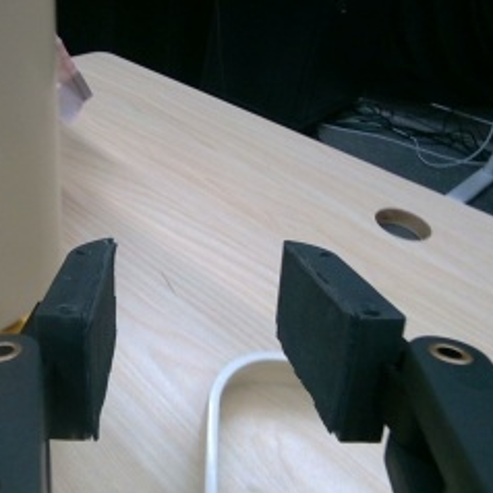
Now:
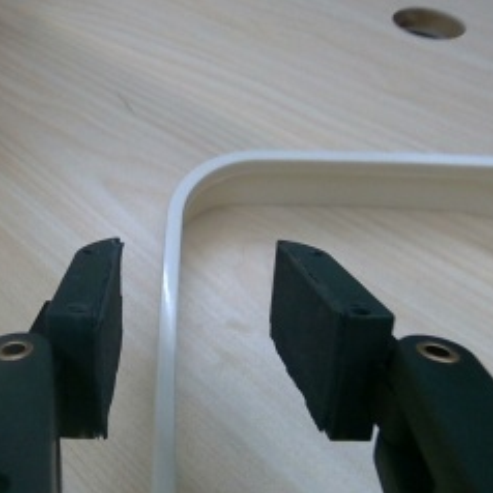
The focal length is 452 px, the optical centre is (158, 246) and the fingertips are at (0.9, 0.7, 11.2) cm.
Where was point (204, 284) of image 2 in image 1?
[229, 452]
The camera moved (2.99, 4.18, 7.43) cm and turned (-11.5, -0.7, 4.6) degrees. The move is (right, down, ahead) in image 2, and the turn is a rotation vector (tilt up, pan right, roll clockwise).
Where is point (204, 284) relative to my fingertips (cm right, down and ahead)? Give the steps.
Same point in image 1: (229, 452)
Lens distortion: small
Corrected for the turn = (229, 452) rotated by (11.5, 0.7, -4.6) degrees = (242, 345)
Parallax in y = 345 - 284 = 61 px
Pixels from centre = 345 - 246 = 99 px
Depth = (focal length * move down - pixels from centre * move ahead) / parallax = (452 * 4.18 - 99 * 7.43) / 61 = (1889.36 - 735.57) / 61 = 1153.79 / 61 = 18.9 cm
Right of the camera = (x - centre x) * depth / focal length = (204 - 158) * 18.9 / 452 = 1.9 cm
Down from the camera = (y - centre y) * depth / focal length = (284 - 246) * 18.9 / 452 = 1.6 cm
From the fingertips = (right, down, depth) - fingertips = (1.9, 1.6, 18.9) - (0.9, 0.7, 11.2) = (1.0, 0.9, 7.7) cm
Between the fingers? no
